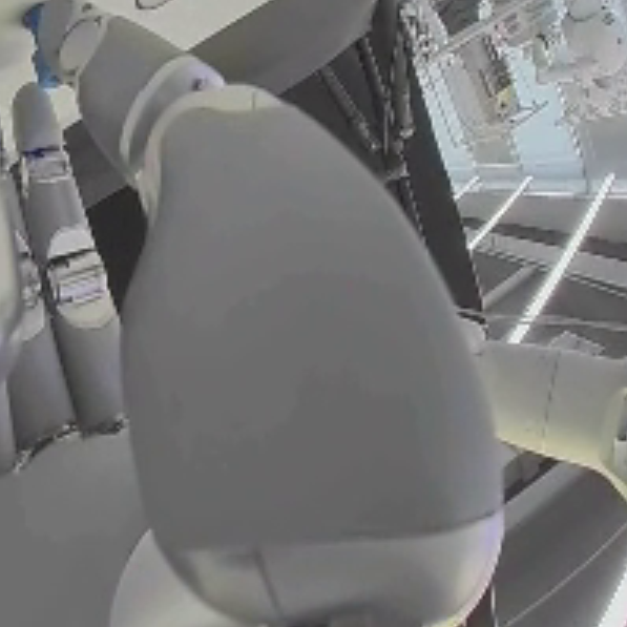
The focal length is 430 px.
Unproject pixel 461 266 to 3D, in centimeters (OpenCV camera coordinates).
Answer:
(48.3, -10.3, 140.0)

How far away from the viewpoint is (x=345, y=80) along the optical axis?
2.231ft

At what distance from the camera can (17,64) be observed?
0.362 feet

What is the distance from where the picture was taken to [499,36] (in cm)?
304.6

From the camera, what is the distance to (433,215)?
1.39m

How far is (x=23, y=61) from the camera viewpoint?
0.11 metres

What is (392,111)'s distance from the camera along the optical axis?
682mm

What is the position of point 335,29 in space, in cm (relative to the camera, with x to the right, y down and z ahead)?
(3.7, -24.0, 42.7)

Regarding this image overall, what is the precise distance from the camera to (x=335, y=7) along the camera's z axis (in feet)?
1.11

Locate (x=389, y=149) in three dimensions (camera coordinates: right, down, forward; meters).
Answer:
(0.132, -0.207, 0.694)

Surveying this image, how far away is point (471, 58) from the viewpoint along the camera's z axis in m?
3.23

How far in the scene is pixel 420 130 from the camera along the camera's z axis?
4.288ft
